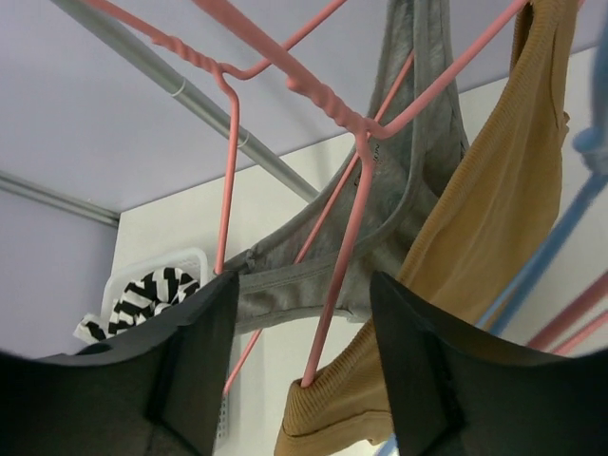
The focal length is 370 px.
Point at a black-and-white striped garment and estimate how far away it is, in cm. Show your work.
Position in the image: (165, 287)
Edge pixels: (74, 333), (189, 275)
Apparent size = sqrt((189 - 74)^2 + (333 - 275)^2) = 129 px
Real size ≈ 22.9 cm
Distance from the camera = focal length * real size / apparent size = 370 * 22.9 / 129 = 65.7 cm
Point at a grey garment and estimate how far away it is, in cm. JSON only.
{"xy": [416, 161], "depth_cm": 29.9}
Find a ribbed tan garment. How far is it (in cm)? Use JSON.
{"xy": [467, 242], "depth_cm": 19.9}
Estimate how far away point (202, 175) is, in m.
0.801
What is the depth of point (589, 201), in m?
0.448
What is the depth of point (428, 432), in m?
0.080
